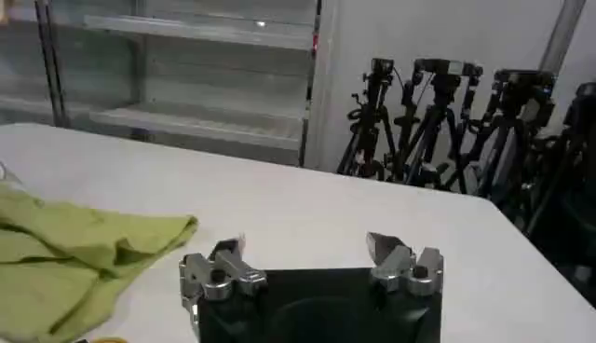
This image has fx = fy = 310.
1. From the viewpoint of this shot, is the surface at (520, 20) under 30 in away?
no
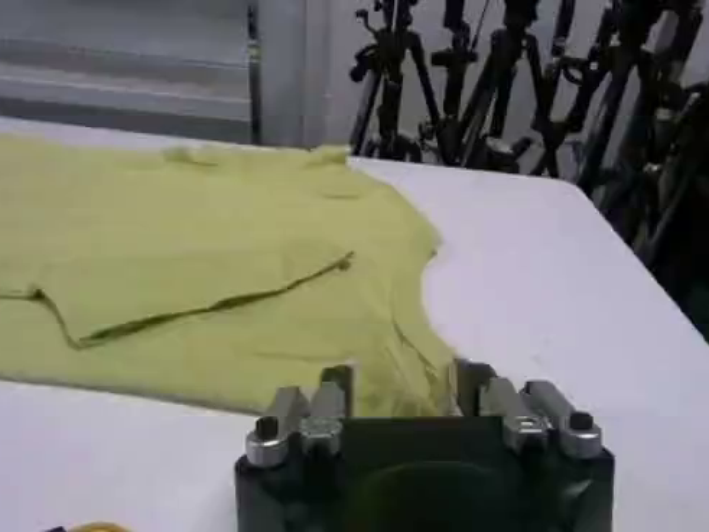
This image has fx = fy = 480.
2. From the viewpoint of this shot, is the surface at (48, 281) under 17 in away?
yes
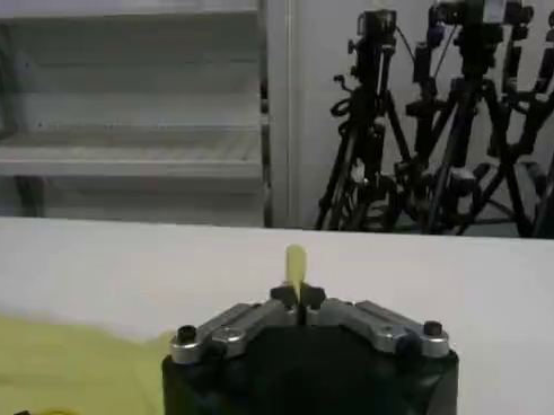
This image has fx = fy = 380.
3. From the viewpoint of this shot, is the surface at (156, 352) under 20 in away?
yes
